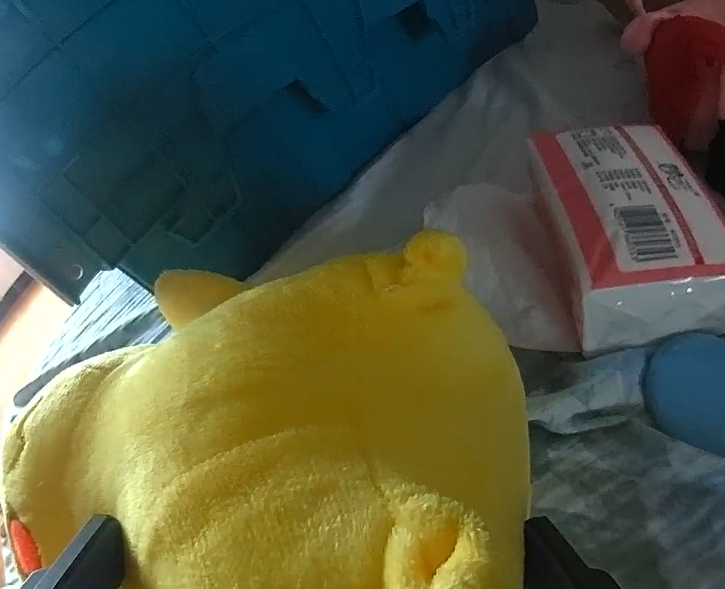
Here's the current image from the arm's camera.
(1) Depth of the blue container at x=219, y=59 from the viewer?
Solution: 21.0 cm
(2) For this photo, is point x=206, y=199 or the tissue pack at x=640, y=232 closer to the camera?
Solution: The tissue pack at x=640, y=232
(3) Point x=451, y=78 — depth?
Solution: 37.9 cm
